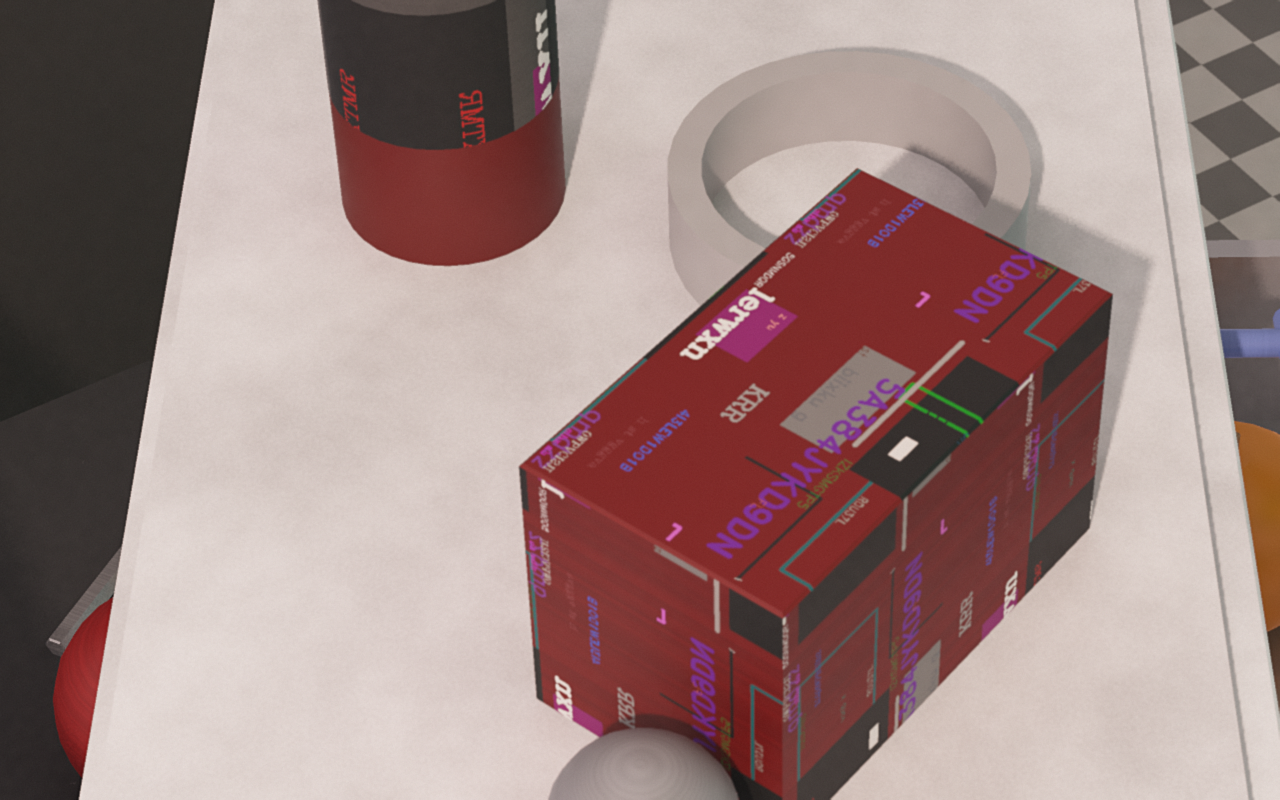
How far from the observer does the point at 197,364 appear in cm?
84.8

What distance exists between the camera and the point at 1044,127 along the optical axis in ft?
2.965

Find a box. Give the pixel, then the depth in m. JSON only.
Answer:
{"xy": [817, 491], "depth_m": 0.702}

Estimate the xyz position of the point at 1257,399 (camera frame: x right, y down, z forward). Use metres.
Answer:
(0.204, 0.000, 1.103)

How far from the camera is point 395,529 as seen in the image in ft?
2.641

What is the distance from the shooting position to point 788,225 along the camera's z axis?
0.879 m

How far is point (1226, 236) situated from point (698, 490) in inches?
80.04

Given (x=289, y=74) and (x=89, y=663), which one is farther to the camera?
(x=89, y=663)

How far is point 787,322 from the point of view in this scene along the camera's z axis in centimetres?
73.9

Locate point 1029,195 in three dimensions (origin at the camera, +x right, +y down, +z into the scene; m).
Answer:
(0.100, -0.053, 0.858)

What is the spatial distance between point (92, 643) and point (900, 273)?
45.3 centimetres

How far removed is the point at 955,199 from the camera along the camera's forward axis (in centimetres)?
88.4

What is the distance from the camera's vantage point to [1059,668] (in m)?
0.768

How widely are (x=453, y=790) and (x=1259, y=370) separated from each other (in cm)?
43.5

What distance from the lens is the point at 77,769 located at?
112.5cm

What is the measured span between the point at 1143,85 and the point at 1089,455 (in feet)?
0.571

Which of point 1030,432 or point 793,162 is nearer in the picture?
point 1030,432

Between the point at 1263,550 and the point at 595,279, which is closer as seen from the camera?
the point at 595,279
